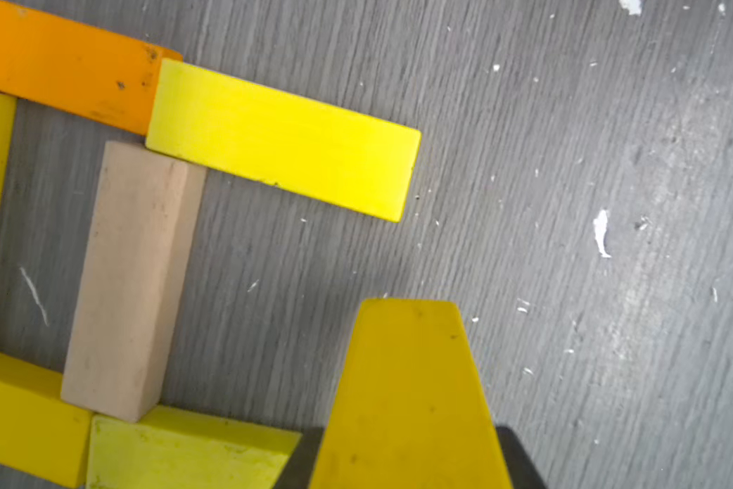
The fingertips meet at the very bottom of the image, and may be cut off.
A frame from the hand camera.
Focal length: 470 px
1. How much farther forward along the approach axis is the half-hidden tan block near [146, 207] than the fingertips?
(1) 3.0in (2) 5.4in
1
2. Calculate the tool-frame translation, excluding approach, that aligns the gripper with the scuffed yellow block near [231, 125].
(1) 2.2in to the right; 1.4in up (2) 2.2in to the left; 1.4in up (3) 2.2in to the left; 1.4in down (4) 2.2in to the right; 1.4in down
2
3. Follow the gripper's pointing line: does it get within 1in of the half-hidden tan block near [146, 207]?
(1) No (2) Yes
1
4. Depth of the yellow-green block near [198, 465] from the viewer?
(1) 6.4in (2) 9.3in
1
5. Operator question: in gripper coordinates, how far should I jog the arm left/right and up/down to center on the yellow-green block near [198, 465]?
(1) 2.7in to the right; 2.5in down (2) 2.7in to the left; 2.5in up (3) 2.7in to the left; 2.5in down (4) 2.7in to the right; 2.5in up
3
